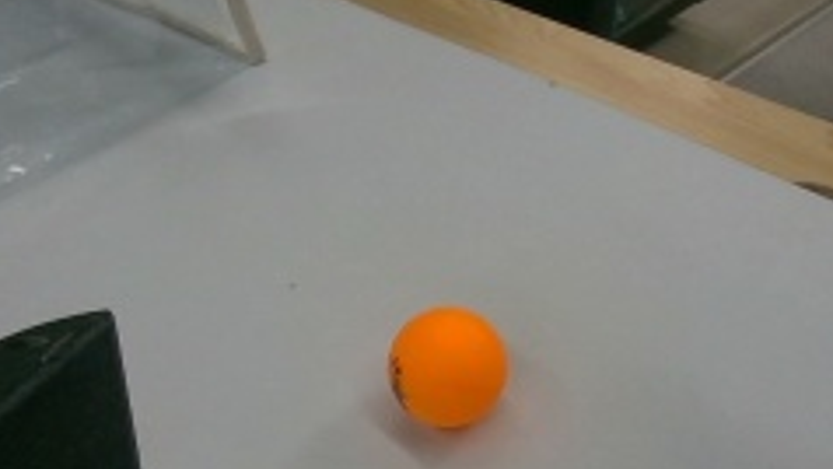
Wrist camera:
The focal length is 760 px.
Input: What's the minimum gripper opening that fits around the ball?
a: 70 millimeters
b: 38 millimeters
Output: b
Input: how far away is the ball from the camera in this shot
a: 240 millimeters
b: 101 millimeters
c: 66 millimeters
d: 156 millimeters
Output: a
